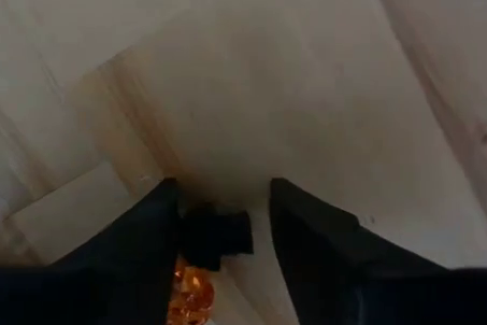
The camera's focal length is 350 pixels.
Centering the tool tip on the black trinket at (214, 236) calls for a sideways translation of 6 mm left.
The gripper's vertical error to the black trinket at (214, 236), expressed in its own frame, is 5 mm down.
